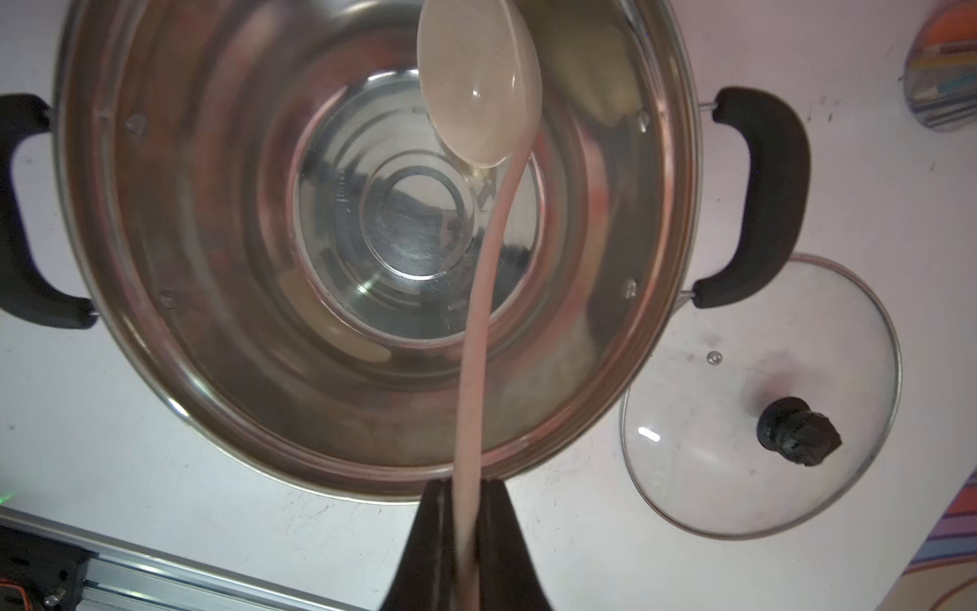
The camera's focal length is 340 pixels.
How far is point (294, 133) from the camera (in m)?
0.24
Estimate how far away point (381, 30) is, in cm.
21.4
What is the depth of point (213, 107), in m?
0.19
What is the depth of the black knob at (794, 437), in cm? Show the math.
Physical size ≈ 3.8 cm
Endpoints: (782, 455), (813, 412)
Size in the image = sqrt((813 - 782)^2 + (455 - 412)^2) = 53 px
Distance from the camera = focal length * physical size / size in the image = 340 * 3.8 / 53 = 24.4 cm
